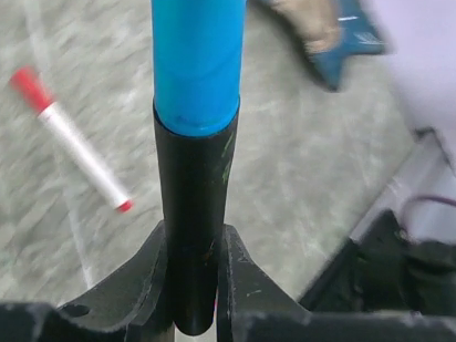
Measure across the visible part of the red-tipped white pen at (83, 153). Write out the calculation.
True size ≈ 12.2 cm
Endpoints: (17, 72), (129, 208)
Size in pixels = √((129 − 17)² + (208 − 72)²) = 176 px
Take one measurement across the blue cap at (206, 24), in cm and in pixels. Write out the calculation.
True size ≈ 1.6 cm
Endpoints: (153, 24), (242, 24)
Size in pixels = 242 − 153 = 89 px
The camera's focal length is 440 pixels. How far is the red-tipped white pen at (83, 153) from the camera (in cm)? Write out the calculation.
Depth = focal length × true size / size in pixels = 440 × 12.2 / 176 = 30.5 cm
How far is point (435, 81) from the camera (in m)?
0.607
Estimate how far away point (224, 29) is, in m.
0.077
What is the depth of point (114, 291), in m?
0.087
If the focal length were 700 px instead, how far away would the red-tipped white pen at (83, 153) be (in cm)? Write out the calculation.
Depth = focal length × true size / size in pixels = 700 × 12.2 / 176 = 48.5 cm
